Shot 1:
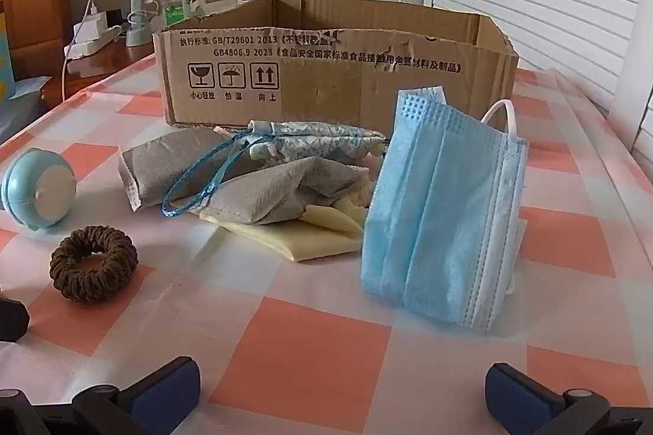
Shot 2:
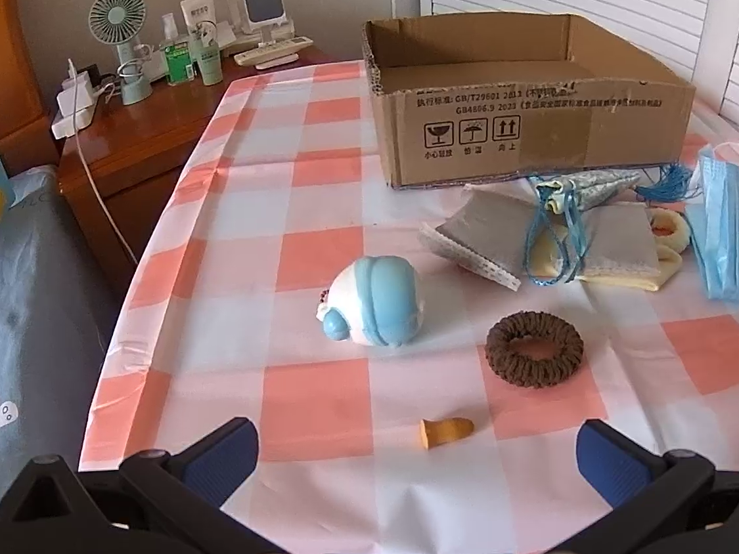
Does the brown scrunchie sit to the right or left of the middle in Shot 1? left
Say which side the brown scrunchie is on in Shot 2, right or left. right
